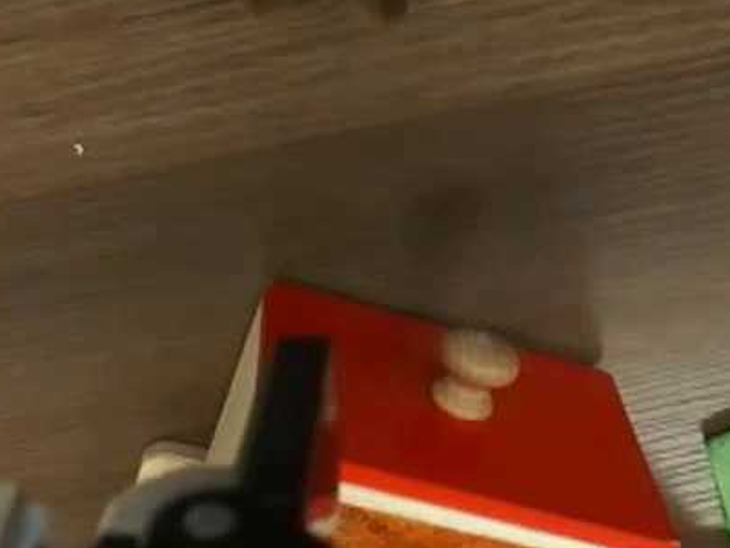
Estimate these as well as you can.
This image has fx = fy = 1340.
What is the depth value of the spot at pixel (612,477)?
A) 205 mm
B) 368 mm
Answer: B
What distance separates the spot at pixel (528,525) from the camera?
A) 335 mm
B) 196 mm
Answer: A
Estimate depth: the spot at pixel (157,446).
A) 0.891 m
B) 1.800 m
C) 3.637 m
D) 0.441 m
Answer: D
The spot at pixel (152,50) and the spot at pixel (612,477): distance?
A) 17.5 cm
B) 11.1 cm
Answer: A
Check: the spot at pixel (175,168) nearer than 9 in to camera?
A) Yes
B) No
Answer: B
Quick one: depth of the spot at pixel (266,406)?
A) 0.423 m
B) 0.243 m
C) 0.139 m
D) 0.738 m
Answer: C
